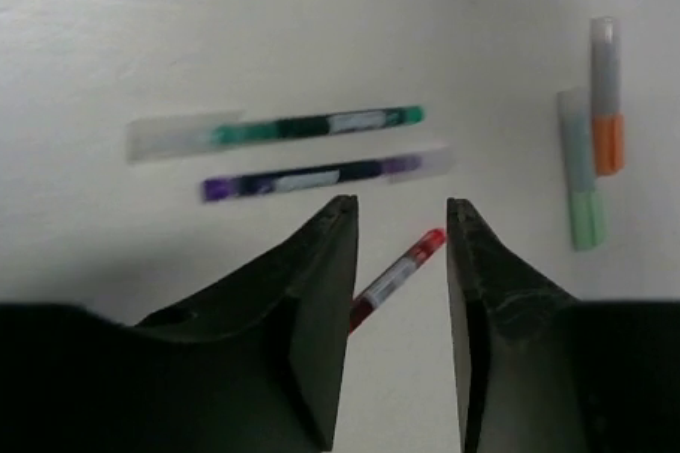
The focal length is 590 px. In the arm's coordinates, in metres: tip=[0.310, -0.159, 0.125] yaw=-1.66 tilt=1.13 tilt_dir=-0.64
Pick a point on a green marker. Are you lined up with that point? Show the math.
Green marker: at (166, 138)
Going straight down, the gripper lands at: (197, 187)
Gap right in the picture ≈ -0.012 m
Gap up in the picture ≈ 0.019 m
Picture right, in the arm's axes = (cos(yaw), sin(yaw)) = (cos(-1.66), sin(-1.66)) = (-0.089, -0.996)
Picture up, in the arm's axes = (-sin(yaw), cos(yaw)) = (0.996, -0.089)
Move = gap right · picture right + gap up · picture up = -0.012 · (-0.089, -0.996) + 0.019 · (0.996, -0.089) = (0.020, 0.010) m
Goal = tip + move = (0.310, -0.159) + (0.020, 0.010) = (0.330, -0.149) m
Distance to move = √(0.020² + 0.010²) = 0.022 m
Lined up (within 0.02 m)? 0.022 ≥ 0.02, so no
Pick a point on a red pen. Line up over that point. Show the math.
Red pen: at (405, 266)
Going straight down, the gripper lands at: (197, 187)
Gap right in the picture ≈ 0.108 m
Gap up in the picture ≈ -0.047 m
Picture right, in the arm's axes = (cos(yaw), sin(yaw)) = (cos(-1.66), sin(-1.66)) = (-0.089, -0.996)
Picture up, in the arm's axes = (-sin(yaw), cos(yaw)) = (0.996, -0.089)
Move = gap right · picture right + gap up · picture up = 0.108 · (-0.089, -0.996) + (-0.047) · (0.996, -0.089) = (-0.056, -0.103) m
Goal = tip + move = (0.310, -0.159) + (-0.056, -0.103) = (0.254, -0.262) m
Distance to move = √((-0.056)² + (-0.103)²) = 0.117 m
Lined up to begin with (within 0.02 m)? 0.117 ≥ 0.02, so no
